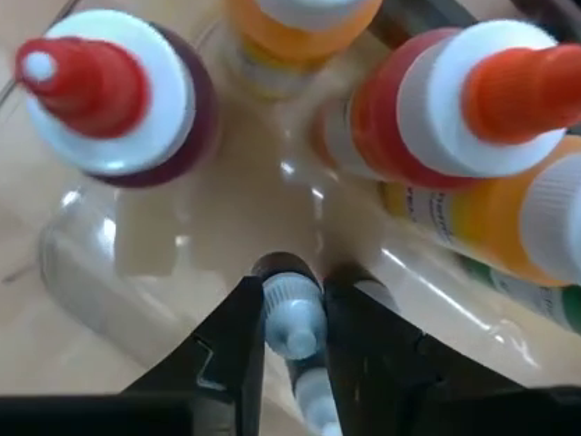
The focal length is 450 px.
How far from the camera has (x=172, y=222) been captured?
6.91 inches

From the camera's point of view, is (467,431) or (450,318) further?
(450,318)

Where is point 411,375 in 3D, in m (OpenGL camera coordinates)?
(0.017, -0.022, -0.065)

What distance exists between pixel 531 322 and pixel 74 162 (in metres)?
0.194

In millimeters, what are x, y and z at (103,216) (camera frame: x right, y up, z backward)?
(-73, 1, -172)

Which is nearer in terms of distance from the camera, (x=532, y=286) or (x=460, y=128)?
(x=460, y=128)

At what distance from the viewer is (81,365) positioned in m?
0.178

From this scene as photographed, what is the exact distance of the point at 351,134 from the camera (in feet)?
0.389

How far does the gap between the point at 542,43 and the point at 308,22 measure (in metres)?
0.040

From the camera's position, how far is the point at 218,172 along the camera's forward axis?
0.175 metres

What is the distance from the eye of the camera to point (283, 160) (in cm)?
17.8

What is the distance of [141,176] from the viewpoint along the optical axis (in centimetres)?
9.1

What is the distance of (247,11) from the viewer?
0.090 meters

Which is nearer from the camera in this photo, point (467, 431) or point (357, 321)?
point (467, 431)

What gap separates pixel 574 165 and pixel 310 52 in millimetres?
57

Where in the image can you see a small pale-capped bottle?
(293, 318)

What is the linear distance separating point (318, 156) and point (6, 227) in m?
0.125

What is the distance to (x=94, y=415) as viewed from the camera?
0.108 feet
